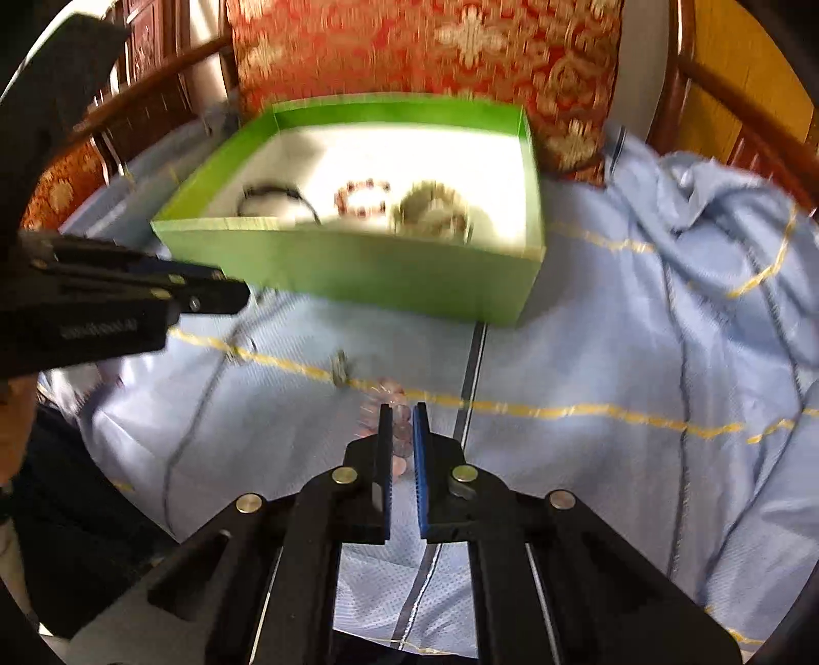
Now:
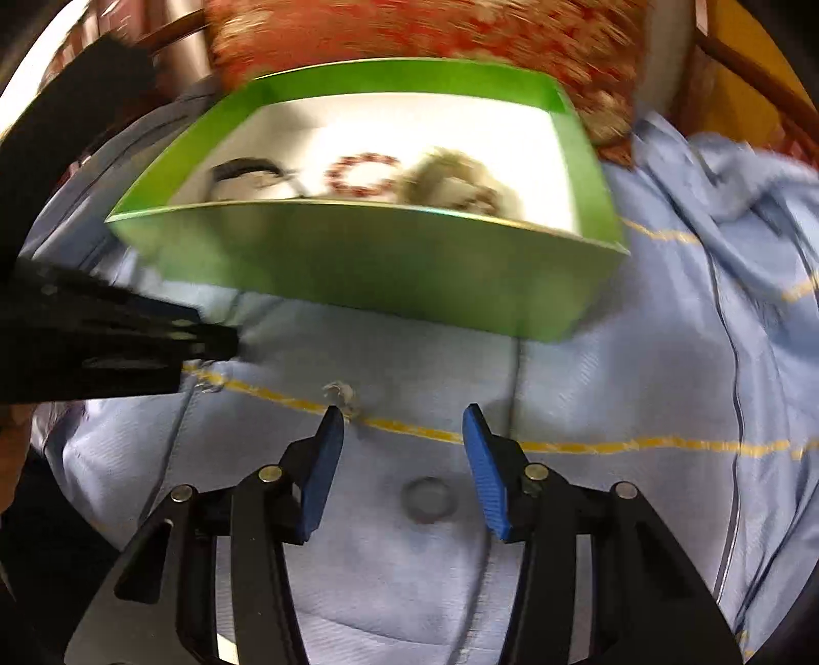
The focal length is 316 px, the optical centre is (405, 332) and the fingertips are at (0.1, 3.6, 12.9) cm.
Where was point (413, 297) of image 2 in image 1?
[396, 296]
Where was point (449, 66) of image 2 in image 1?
[437, 102]
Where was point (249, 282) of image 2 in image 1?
[270, 281]
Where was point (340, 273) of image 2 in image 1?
[340, 279]
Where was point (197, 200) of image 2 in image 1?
[227, 214]
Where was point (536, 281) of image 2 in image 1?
[490, 285]
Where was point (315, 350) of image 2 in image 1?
[322, 332]
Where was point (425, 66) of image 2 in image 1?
[417, 102]
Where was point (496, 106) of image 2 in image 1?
[477, 137]
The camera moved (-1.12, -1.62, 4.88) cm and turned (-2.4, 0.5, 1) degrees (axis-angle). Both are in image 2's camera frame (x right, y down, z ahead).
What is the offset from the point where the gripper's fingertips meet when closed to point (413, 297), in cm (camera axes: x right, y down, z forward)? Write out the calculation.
Match in image 1: (396, 296)
Lens distortion: small
With the camera's turn undone = (396, 296) rotated by (2.4, -0.5, -1) degrees = (392, 283)
Parallax in x = 392 - 413 = -21 px
Pixels from centre = 392 - 405 = -13 px
Depth = (focal length · move right - pixels from centre · move ahead) / parallax = (316 · (-1.12) - (-13) · 4.88) / (-21) = (-353.92 - (-63.44)) / (-21) = -290.48 / (-21) = 13.8 cm
Right of the camera = (x - centre x) · depth / focal length = (413 - 405) · 13.8 / 316 = 0.3 cm
Down from the camera = (y - centre y) · depth / focal length = (297 - 332) · 13.8 / 316 = -1.5 cm
From the fingertips = (right, down, depth) - fingertips = (0.3, -1.5, 13.8) - (0.1, 3.6, 12.9) = (0.2, -5.1, 0.9) cm
Between the fingers? no
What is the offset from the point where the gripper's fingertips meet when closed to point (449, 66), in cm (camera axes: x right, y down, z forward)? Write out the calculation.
Match in image 1: (437, 102)
Lens distortion: too large to triangulate
Depth by eye ≈ 18.4 cm
Right of the camera ≈ 3.5 cm
Down from the camera ≈ -21.5 cm
From the fingertips = (right, down, depth) - fingertips = (3.5, -21.5, 18.4) - (0.1, 3.6, 12.9) = (3.4, -25.1, 5.5) cm
Between the fingers? no
